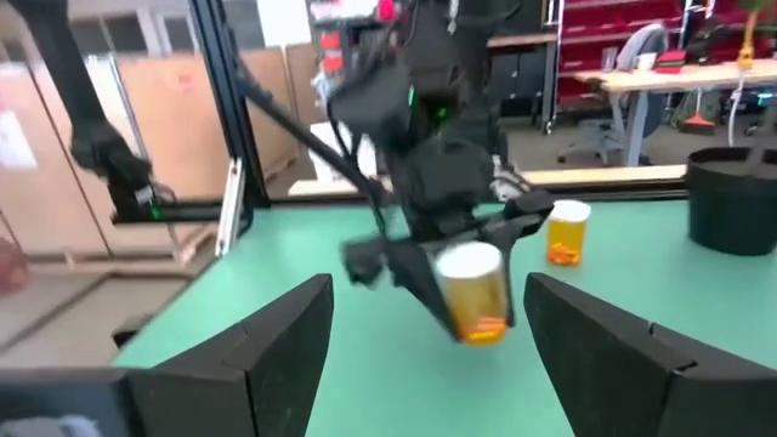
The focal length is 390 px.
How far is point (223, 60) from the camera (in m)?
0.551
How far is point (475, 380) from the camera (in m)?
0.314
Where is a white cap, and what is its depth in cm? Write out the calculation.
Location: (470, 261)
Edges: (436, 263), (501, 257)
Size in the image = sqrt((501 - 436)**2 + (263 - 257)**2) = 65 px
Physical size ~ 4.6 cm
Distance = focal length * physical size / size in the image = 390 * 4.6 / 65 = 27.6 cm
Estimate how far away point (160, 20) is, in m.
3.126
